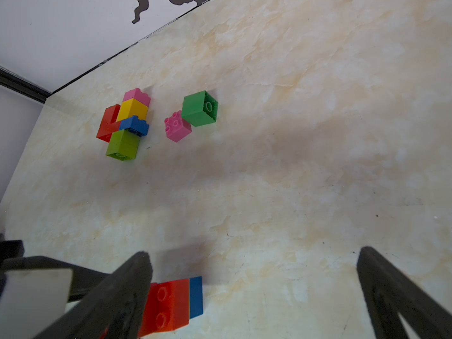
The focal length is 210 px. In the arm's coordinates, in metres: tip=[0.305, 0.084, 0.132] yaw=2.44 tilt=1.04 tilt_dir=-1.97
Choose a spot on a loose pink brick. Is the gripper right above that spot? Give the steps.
Loose pink brick: pixel (177, 126)
Where the gripper would land: (317, 265)
Offset right in the image ≈ -0.173 m
Offset up in the image ≈ 0.165 m
Image right, in the arm's axes = (cos(yaw), sin(yaw)) = (cos(2.44), sin(2.44)) = (-0.764, 0.645)
Image up, in the arm's axes = (-sin(yaw), cos(yaw)) = (-0.645, -0.764)
Move = offset right * image right + offset up * image up = -0.173 * (-0.764, 0.645) + 0.165 * (-0.645, -0.764) = (0.026, -0.238) m
Goal = tip + move = (0.305, 0.084) + (0.026, -0.238) = (0.331, -0.154) m
Length of the move = sqrt(0.026^2 + (-0.238)^2) = 0.239 m
Lined up (within 0.02 m)? 0.239 >= 0.02, so no
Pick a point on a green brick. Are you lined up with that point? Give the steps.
Green brick: pixel (200, 108)
Where the gripper would land: (317, 265)
Offset right in the image ≈ -0.125 m
Offset up in the image ≈ 0.172 m
Image right, in the arm's axes = (cos(yaw), sin(yaw)) = (cos(2.44), sin(2.44)) = (-0.764, 0.645)
Image up, in the arm's axes = (-sin(yaw), cos(yaw)) = (-0.645, -0.764)
Move = offset right * image right + offset up * image up = -0.125 * (-0.764, 0.645) + 0.172 * (-0.645, -0.764) = (-0.015, -0.212) m
Goal = tip + move = (0.305, 0.084) + (-0.015, -0.212) = (0.290, -0.128) m
Length of the move = sqrt((-0.015)^2 + (-0.212)^2) = 0.213 m
Lined up (within 0.02 m)? 0.213 >= 0.02, so no
